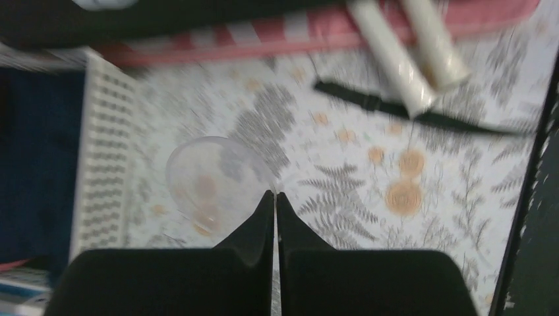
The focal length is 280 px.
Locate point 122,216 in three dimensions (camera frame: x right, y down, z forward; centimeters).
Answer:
(-20.4, 7.2, 36.3)

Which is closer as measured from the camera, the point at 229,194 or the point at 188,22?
the point at 188,22

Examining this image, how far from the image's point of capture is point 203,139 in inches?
14.30

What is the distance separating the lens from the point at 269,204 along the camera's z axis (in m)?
0.124

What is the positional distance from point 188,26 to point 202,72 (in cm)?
7.5

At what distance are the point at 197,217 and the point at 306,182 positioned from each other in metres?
0.147

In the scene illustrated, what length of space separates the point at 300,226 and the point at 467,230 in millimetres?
292

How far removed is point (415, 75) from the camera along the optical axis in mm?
287

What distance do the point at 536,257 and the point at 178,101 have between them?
446 mm

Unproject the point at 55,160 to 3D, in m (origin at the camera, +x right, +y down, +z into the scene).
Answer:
(-0.245, -0.001, 0.304)

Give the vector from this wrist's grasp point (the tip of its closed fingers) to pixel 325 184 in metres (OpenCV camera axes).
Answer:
(0.054, 0.009, 0.186)

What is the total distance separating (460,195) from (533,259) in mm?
94

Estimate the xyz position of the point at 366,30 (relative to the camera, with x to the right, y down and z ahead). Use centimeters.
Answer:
(9.3, -14.2, 30.6)

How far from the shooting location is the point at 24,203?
336 millimetres

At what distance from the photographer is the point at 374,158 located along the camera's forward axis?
0.326 meters

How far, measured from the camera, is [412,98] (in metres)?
0.286

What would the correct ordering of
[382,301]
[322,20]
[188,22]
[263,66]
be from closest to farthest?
[382,301], [188,22], [322,20], [263,66]

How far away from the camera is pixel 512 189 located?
0.300 metres

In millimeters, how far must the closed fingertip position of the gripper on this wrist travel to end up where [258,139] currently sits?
208

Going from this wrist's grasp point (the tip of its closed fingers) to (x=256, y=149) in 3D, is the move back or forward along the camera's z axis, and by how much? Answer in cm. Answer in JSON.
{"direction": "forward", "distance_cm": 20.2}

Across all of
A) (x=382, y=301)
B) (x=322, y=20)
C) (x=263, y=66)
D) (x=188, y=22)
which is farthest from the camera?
(x=263, y=66)

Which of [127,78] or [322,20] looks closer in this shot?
[322,20]

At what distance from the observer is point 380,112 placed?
327 millimetres

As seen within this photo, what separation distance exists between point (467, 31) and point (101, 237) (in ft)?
1.544

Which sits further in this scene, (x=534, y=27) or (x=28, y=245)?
(x=28, y=245)

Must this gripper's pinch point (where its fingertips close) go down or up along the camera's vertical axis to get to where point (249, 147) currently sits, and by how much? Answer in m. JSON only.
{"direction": "up", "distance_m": 0.036}

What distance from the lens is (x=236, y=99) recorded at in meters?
0.357
